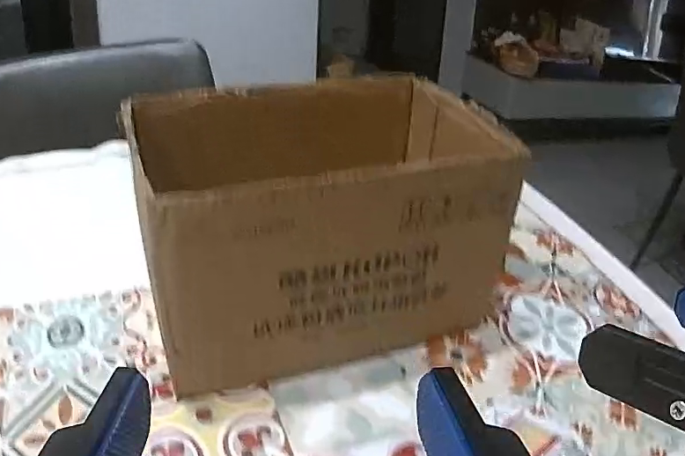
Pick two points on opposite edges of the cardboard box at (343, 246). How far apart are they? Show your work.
Real size ≈ 20.0 cm
Opposite edges: (315, 84), (363, 355)
Size in the image = √((363 - 315)² + (355 - 84)²) = 275 px
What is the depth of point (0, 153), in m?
0.647
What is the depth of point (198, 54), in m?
0.704
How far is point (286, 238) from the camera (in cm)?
28.0
